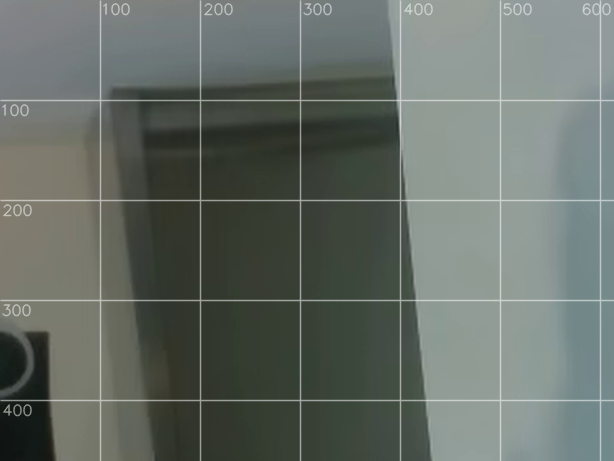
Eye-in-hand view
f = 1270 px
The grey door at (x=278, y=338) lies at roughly 1.6 metres from the camera.
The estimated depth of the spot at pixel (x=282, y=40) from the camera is 1.2 metres.
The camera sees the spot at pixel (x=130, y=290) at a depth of 1.5 metres.
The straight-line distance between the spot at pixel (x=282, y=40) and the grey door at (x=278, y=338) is 0.5 metres.
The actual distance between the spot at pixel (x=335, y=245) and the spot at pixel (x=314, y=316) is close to 0.1 metres.
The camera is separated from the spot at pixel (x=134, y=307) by 1.5 metres.
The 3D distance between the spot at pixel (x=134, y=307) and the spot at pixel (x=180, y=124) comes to 0.2 metres.
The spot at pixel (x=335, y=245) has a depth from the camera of 1.6 metres.
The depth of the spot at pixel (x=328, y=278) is 1.6 metres.
